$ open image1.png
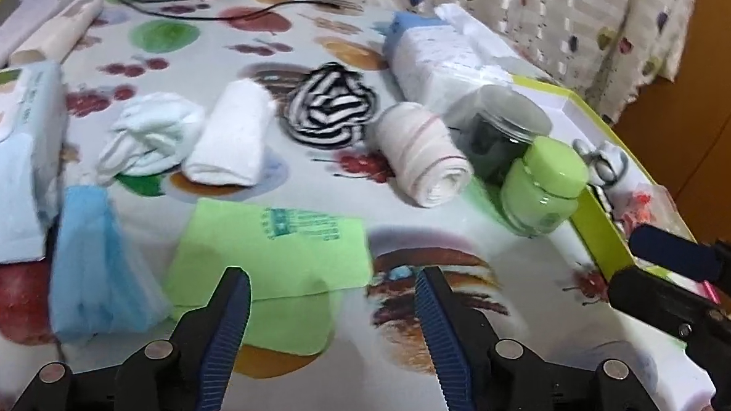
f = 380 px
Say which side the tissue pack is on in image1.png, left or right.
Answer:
left
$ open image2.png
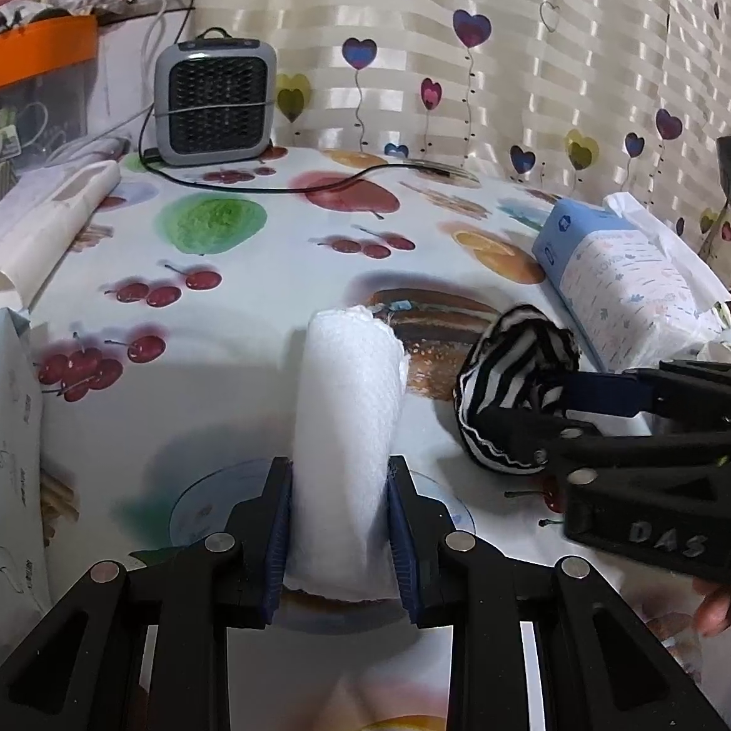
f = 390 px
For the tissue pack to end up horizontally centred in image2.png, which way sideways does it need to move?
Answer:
left
